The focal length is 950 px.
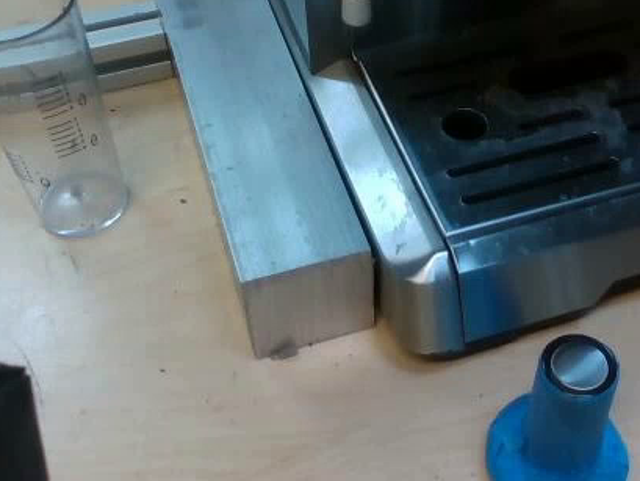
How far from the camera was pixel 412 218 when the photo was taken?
0.360m

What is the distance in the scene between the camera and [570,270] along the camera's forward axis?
14.13 inches

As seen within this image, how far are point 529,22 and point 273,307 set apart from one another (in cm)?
18.1

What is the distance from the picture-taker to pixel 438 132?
0.386 m

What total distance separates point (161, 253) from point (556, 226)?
0.177 metres

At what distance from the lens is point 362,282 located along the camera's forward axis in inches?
14.50

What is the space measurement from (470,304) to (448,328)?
0.041 feet

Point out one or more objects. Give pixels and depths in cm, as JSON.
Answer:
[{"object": "espresso machine", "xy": [606, 179], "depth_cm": 36.4}]

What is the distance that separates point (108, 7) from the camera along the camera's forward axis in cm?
54.1

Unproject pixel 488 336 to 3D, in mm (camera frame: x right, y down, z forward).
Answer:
(66, 37, 368)

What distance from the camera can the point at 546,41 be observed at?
420mm

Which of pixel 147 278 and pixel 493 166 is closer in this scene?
pixel 493 166

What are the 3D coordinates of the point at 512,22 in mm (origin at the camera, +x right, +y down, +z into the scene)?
(88, -100, 428)

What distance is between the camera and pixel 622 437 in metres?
0.348

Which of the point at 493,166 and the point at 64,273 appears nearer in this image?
the point at 493,166

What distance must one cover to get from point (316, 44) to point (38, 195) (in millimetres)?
136

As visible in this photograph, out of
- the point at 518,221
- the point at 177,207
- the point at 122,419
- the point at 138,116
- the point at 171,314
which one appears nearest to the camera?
the point at 518,221

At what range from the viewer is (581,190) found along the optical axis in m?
0.361
